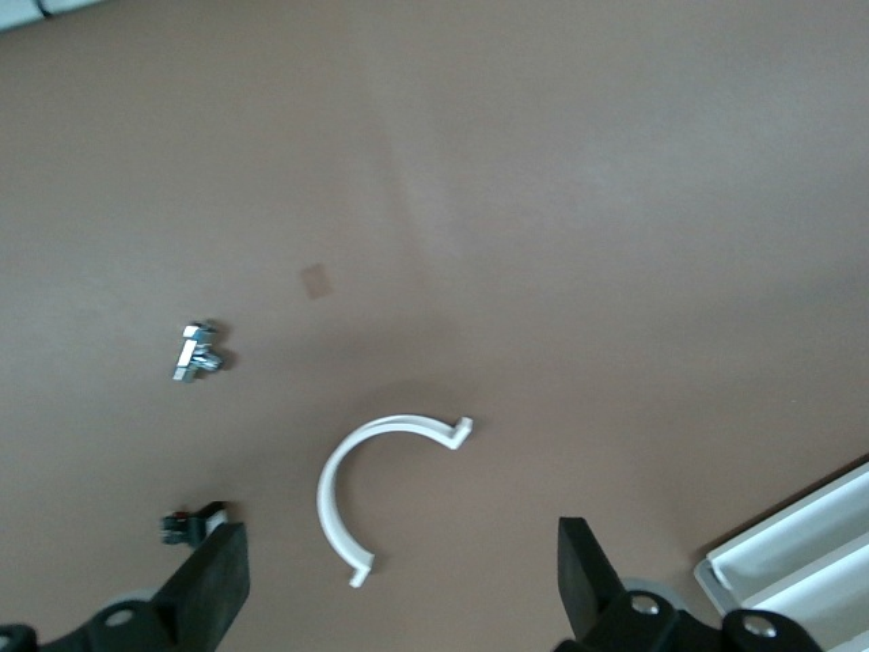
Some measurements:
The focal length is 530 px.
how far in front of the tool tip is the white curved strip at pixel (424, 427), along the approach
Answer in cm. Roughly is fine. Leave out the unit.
31
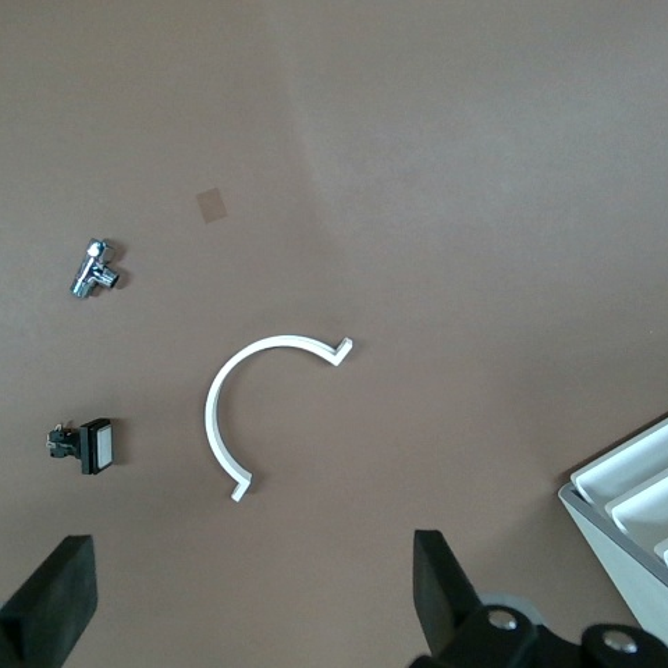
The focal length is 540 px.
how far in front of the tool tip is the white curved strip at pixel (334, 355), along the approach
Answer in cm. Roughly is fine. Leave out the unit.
37
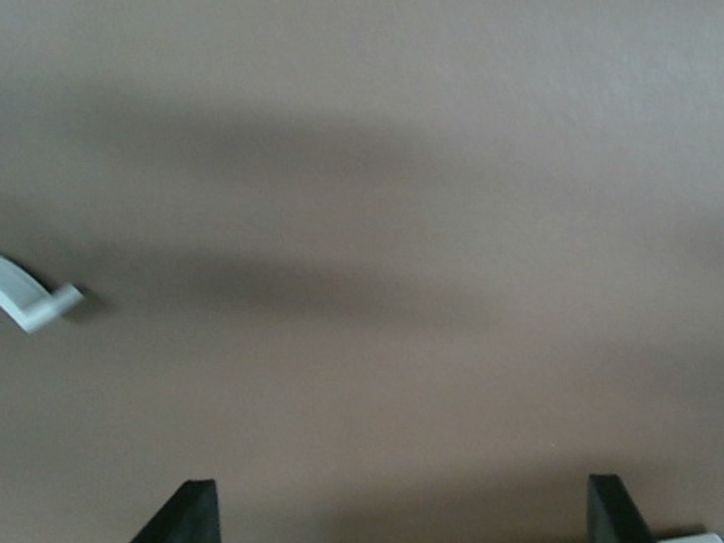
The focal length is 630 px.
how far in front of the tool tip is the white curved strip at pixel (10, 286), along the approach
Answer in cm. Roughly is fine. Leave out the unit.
18
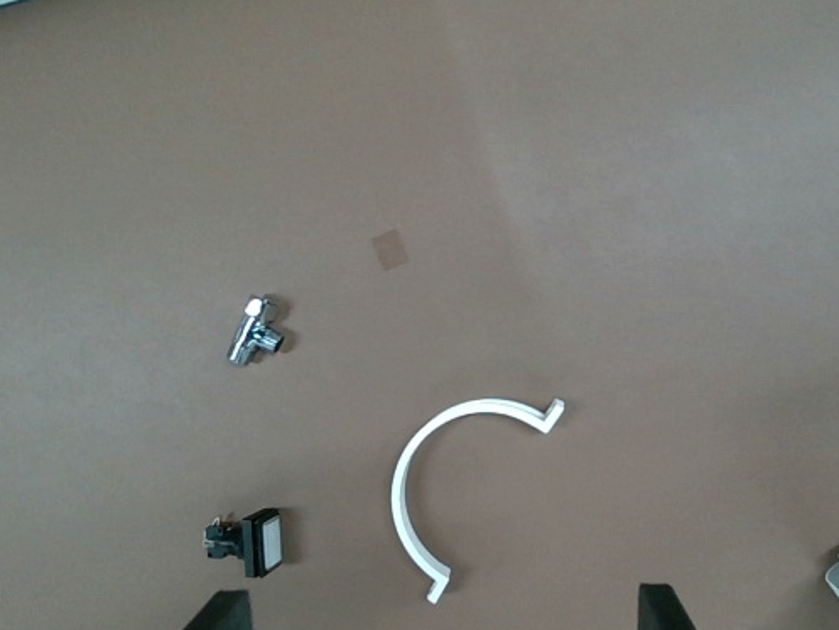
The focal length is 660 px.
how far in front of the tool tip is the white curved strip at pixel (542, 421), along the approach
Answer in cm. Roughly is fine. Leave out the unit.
37
